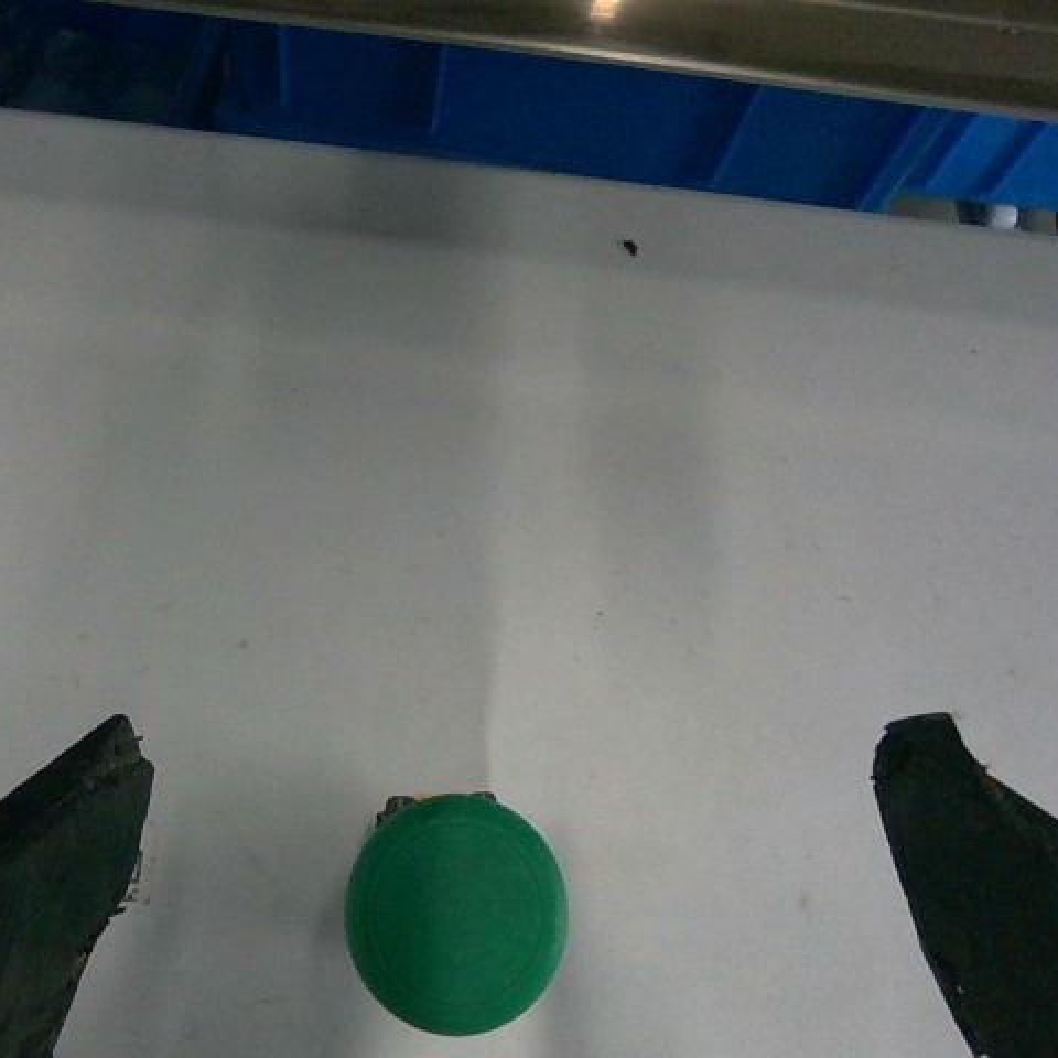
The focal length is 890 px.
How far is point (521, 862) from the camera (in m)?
0.15
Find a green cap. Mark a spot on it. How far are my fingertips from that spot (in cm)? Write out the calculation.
Where the fingertips would meet: pixel (508, 742), depth: about 10.1 cm
Green cap: pixel (457, 913), depth: about 14.5 cm
Ahead = object depth - fingertip depth = 14.5 - 10.1 = 4.4 cm
Right of the fingertips: about -0.4 cm
Down from the fingertips: about 3.8 cm
Straight-line distance = sqrt(ahead^2 + right^2 + down^2) = sqrt(4.4^2 + (-0.4)^2 + 3.8^2) = 5.8 cm
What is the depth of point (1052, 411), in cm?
27.3
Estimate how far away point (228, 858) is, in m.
0.22
